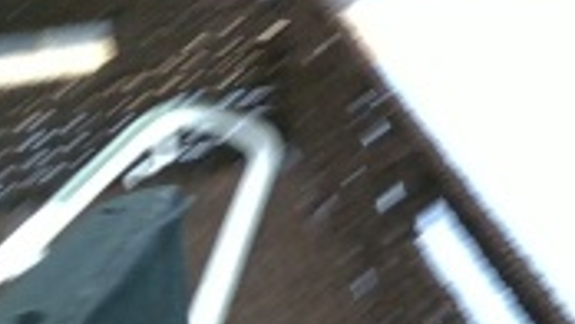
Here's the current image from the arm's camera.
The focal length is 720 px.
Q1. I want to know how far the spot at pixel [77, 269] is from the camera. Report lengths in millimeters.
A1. Maybe 77 millimeters.

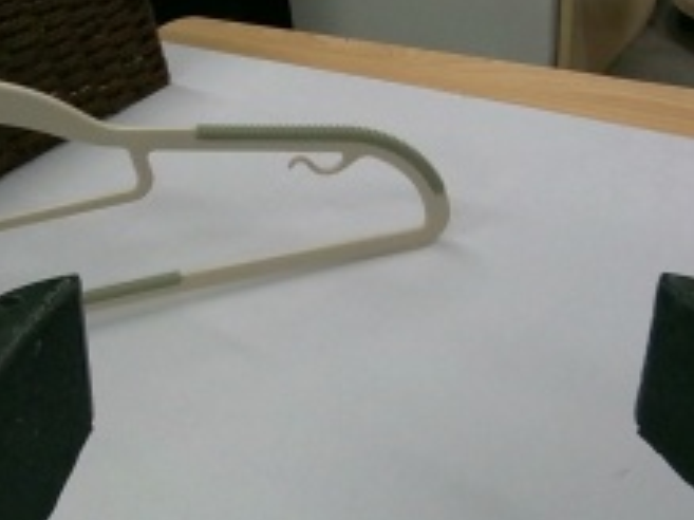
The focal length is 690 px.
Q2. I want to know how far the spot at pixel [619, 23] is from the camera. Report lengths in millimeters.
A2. Maybe 1716 millimeters.

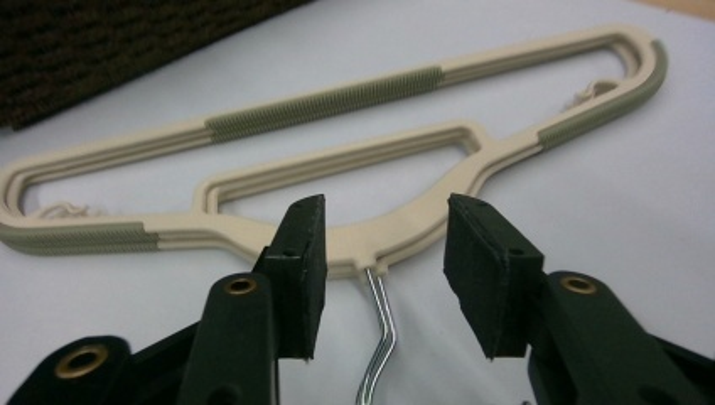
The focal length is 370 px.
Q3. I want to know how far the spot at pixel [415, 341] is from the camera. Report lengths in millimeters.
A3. Maybe 144 millimeters.

